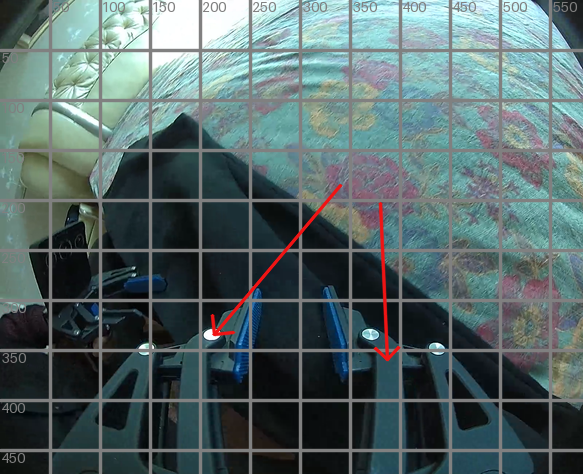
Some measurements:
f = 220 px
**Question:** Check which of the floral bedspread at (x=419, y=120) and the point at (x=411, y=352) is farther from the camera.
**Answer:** the floral bedspread at (x=419, y=120)

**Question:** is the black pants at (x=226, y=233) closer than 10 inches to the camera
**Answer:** yes

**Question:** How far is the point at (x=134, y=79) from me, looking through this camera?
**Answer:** 29.3 inches

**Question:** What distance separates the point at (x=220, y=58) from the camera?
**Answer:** 15.1 inches

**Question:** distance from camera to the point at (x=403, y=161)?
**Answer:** 5.6 inches

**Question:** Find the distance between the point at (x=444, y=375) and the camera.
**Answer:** 2.0 inches

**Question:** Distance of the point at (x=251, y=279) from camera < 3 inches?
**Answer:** no

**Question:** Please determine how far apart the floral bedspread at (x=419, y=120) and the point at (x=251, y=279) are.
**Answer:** 7.2 inches

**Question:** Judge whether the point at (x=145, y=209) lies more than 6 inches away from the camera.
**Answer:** yes

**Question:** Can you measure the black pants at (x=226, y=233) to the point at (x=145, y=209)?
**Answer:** 7.3 inches

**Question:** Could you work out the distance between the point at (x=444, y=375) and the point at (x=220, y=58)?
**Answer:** 24.1 inches

